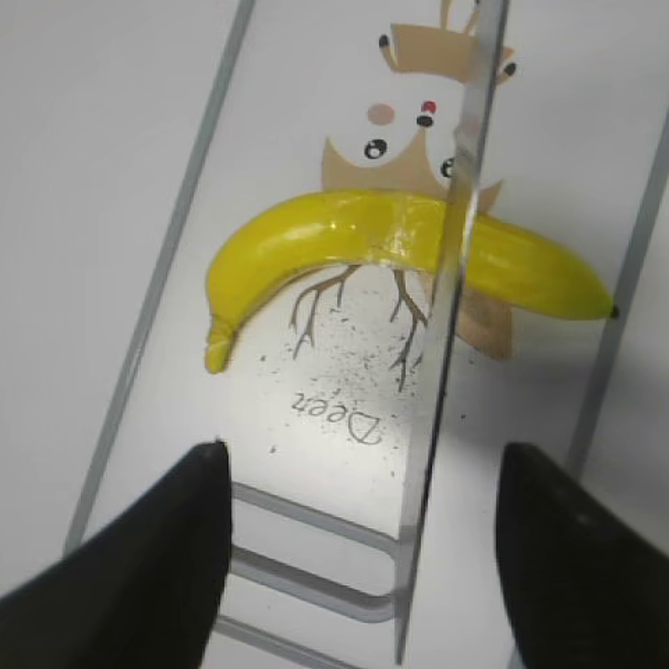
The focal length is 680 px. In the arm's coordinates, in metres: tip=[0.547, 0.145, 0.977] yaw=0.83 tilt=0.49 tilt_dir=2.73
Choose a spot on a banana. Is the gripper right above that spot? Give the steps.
Banana: at (346, 244)
Going straight down, the gripper lands at: (425, 433)
Offset right in the picture ≈ -0.034 m
Offset up in the picture ≈ 0.081 m
Picture right, in the arm's axes = (cos(yaw), sin(yaw)) = (cos(0.83), sin(0.83)) = (0.675, 0.738)
Picture up, in the arm's axes = (-sin(yaw), cos(yaw)) = (-0.738, 0.675)
Move = offset right × picture right + offset up × picture up = -0.034 × (0.675, 0.738) + 0.081 × (-0.738, 0.675) = (-0.083, 0.030) m
Target = tip + move = (0.547, 0.145) + (-0.083, 0.030) = (0.464, 0.175) m
Distance to move = √((-0.083)² + 0.030²) = 0.088 m
Lined up (within 0.02 m)? 0.088 ≥ 0.02, so no
